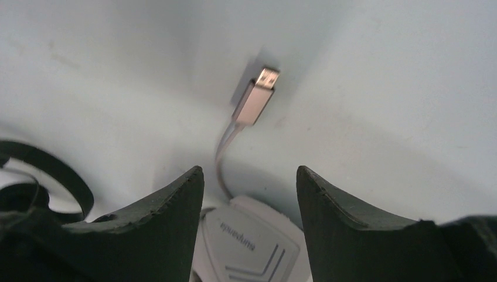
<question>Are the gripper fingertips closer than 8 inches to the black on-ear headphones @ column 23, row 195? Answer yes or no.</question>
<answer>No.</answer>
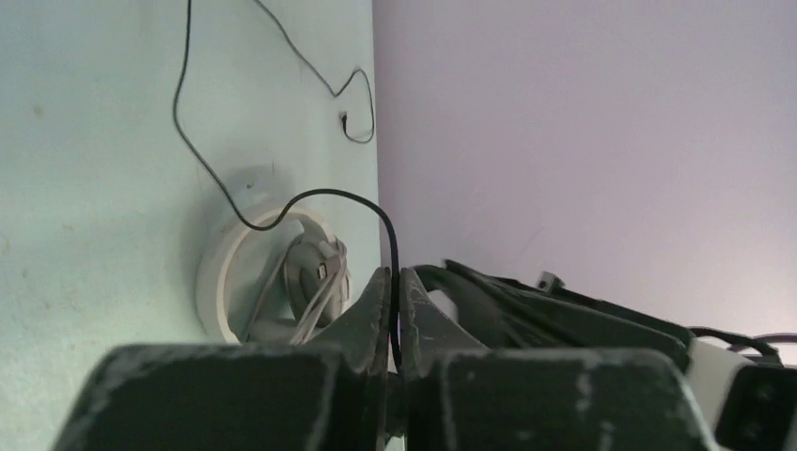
<question>Are the gripper fingertips closer than 30 inches to the white headset @ column 317, row 276? Answer yes or no.</question>
<answer>Yes.</answer>
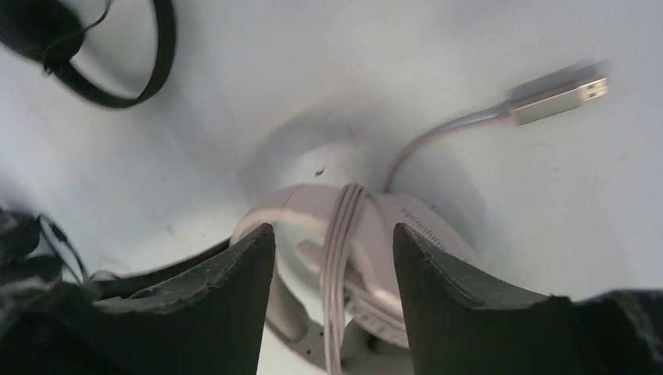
<question>Are the gripper fingertips closer than 7 inches to the black on-ear headphones @ column 42, row 30? Answer yes or no.</question>
<answer>No.</answer>
